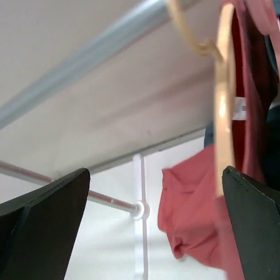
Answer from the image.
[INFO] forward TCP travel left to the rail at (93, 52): 9.2 cm
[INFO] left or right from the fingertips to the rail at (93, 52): Left
